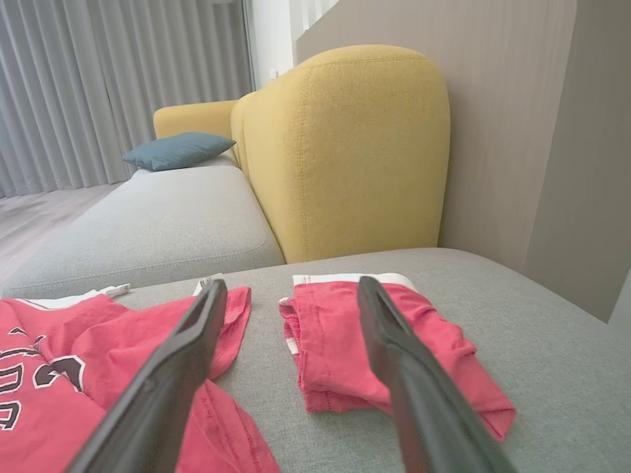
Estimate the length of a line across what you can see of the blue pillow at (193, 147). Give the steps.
Physical size: about 52.0 cm
Edges: (130, 163), (229, 139)
Size in pixels = sqrt((229 - 130)^2 + (163 - 139)^2) = 102 px
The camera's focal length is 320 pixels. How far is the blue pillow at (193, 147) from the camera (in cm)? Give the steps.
Depth = focal length * physical size / size in pixels = 320 * 52.0 / 102 = 163.1 cm
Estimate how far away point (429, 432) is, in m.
0.063
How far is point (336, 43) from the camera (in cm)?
110.0
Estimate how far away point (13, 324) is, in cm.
34.5
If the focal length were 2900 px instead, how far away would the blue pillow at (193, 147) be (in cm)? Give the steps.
Depth = focal length * physical size / size in pixels = 2900 * 52.0 / 102 = 1478.4 cm
